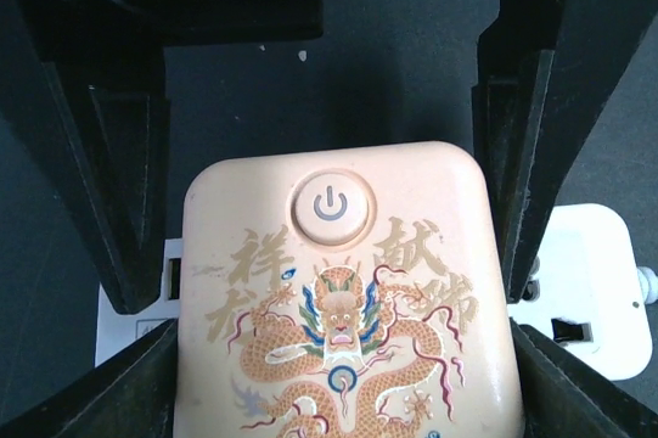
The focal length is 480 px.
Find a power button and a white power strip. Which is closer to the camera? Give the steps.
Power button: at (330, 205), depth ≈ 8.5 cm
White power strip: at (590, 293), depth ≈ 13.4 cm
Depths: 8.5 < 13.4
Answer: power button
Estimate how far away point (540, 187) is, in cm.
10.2
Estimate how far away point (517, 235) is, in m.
0.11
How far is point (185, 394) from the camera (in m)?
0.08
